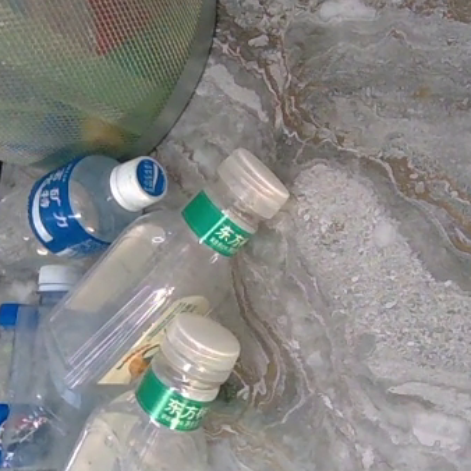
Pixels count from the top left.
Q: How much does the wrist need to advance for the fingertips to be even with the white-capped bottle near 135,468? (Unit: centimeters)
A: 12.0 cm
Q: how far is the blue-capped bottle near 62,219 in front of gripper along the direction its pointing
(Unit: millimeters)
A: 239 mm
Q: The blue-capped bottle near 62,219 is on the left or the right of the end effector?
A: left
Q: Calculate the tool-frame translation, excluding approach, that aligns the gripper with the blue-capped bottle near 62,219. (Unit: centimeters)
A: 12.1 cm left, then 7.8 cm down
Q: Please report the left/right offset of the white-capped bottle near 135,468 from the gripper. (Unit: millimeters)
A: 59 mm left
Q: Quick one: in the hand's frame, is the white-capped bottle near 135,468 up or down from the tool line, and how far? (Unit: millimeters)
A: 159 mm down
